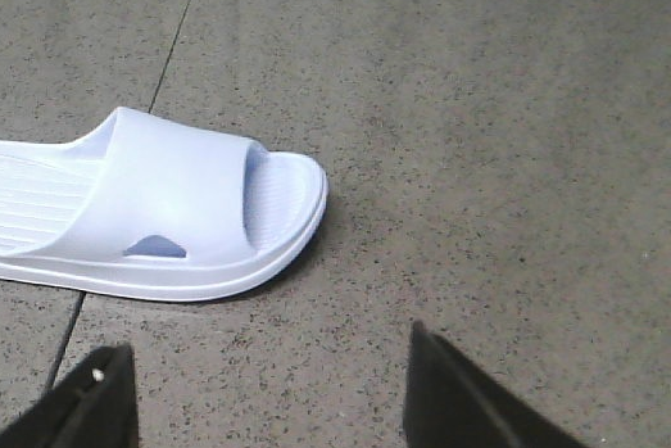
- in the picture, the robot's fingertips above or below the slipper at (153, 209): below
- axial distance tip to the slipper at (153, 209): 19.8 cm
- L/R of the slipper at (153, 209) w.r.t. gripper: left
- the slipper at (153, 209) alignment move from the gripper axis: left 5.6 cm, down 3.7 cm
